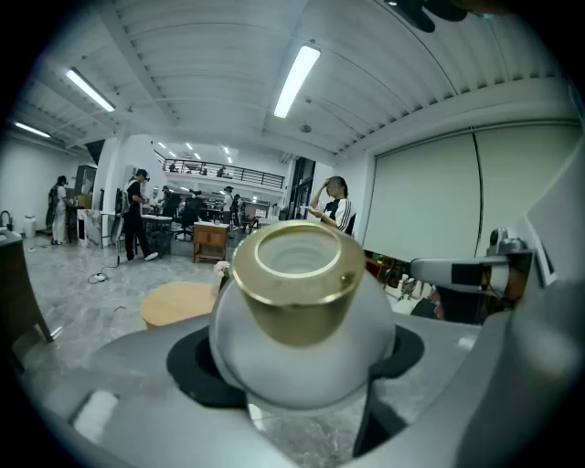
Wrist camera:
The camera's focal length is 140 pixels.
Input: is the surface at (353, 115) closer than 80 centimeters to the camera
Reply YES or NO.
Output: NO.
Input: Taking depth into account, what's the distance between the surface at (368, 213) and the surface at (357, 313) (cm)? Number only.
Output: 252.0
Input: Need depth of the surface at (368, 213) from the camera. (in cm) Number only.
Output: 221.8
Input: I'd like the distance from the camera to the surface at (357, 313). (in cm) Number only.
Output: 6.8
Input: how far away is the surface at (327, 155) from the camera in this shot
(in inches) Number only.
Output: 110.5
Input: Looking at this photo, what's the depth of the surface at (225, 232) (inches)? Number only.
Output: 88.9
